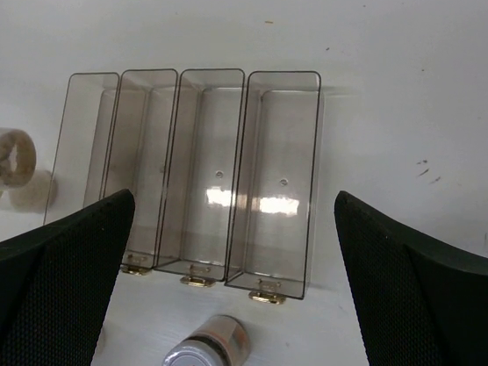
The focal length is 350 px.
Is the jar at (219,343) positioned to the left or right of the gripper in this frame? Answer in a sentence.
The side of the gripper that the jar at (219,343) is on is the left.
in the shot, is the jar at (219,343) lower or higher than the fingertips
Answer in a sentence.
The jar at (219,343) is lower in the shot.
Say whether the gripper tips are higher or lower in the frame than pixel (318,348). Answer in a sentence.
In the frame, the gripper tips appear higher than pixel (318,348).
